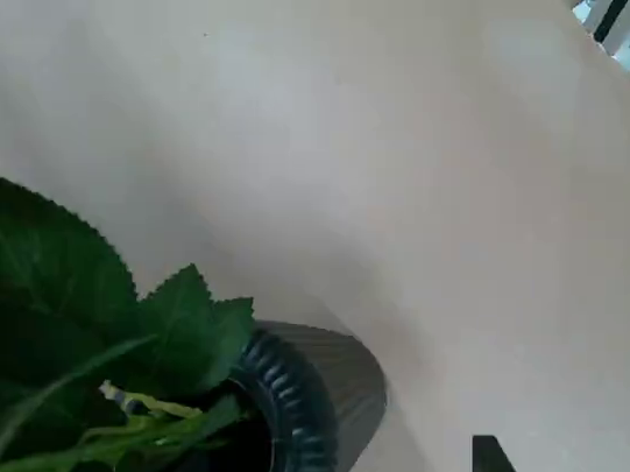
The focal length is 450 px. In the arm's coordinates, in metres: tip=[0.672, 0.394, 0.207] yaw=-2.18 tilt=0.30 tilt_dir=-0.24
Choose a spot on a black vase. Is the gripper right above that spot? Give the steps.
Black vase: pixel (313, 381)
Spot straight below the gripper: (385, 395)
Offset right in the picture ≈ -0.017 m
Offset up in the picture ≈ 0.019 m
Picture right, in the arm's axes = (cos(yaw), sin(yaw)) = (cos(-2.18), sin(-2.18)) = (-0.572, -0.820)
Picture up, in the arm's axes = (-sin(yaw), cos(yaw)) = (0.820, -0.572)
Move = offset right × picture right + offset up × picture up = -0.017 × (-0.572, -0.820) + 0.019 × (0.820, -0.572) = (0.025, 0.003) m
Goal = tip + move = (0.672, 0.394) + (0.025, 0.003) = (0.697, 0.397) m
Distance to move = √(0.025² + 0.003²) = 0.025 m
Lined up (within 0.02 m)? 0.025 ≥ 0.02, so no
